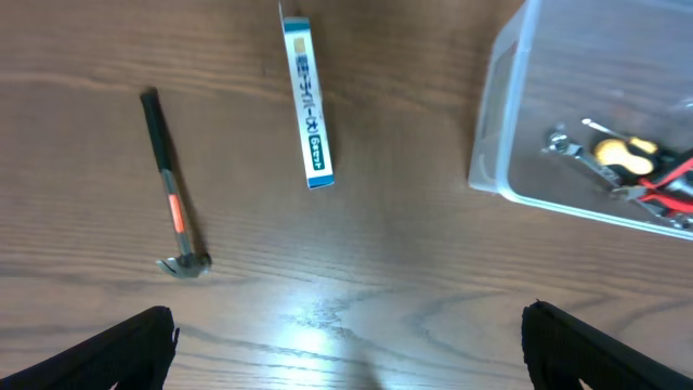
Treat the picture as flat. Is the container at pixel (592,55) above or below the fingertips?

above

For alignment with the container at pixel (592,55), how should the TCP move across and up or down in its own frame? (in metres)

right 0.254 m; up 0.043 m

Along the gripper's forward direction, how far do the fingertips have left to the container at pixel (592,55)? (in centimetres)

32.0 cm

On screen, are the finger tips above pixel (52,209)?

no

